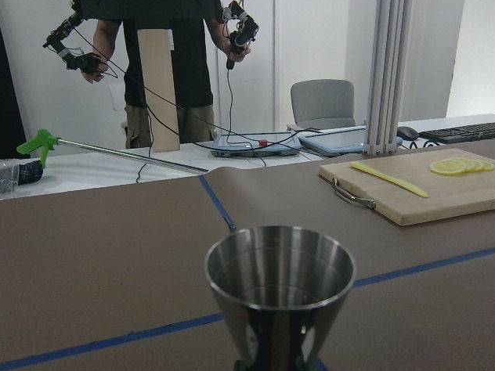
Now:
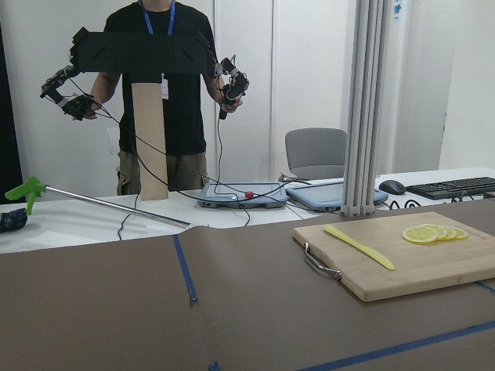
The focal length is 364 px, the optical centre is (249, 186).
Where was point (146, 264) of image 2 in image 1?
[177, 200]
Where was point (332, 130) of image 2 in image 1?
[338, 81]
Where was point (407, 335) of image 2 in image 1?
[448, 252]
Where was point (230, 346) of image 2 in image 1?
hidden
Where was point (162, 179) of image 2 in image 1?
[174, 130]
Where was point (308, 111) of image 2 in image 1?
[313, 63]
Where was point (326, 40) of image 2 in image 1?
out of view
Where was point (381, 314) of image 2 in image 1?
[420, 235]
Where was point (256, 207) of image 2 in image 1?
[270, 155]
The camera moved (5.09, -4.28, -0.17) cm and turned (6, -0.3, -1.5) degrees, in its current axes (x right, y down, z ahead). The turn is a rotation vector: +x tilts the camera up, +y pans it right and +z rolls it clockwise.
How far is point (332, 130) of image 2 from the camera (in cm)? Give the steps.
Same point in image 1: (338, 81)
Lens distortion: small
Corrected for the turn = (338, 81) rotated by (-6, 0.3, 1.5) degrees = (340, 123)
Parallax in x = 340 - 332 = 8 px, too small to triangulate
Estimated depth ~ 234.9 cm
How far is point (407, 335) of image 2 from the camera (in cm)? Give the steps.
Same point in image 1: (448, 252)
Lens distortion: small
Corrected for the turn = (448, 252) rotated by (-6, 0.3, 1.5) degrees = (453, 298)
Parallax in x = 453 - 407 = 46 px
Pixels from centre = 453 - 249 = 204 px
Depth = (focal length * move right - pixels from centre * move ahead) / parallax = (364 * 5.09 - 204 * (-0.17)) / 46 = (1852.76 - (-34.68)) / 46 = 1887.44 / 46 = 41.0 cm
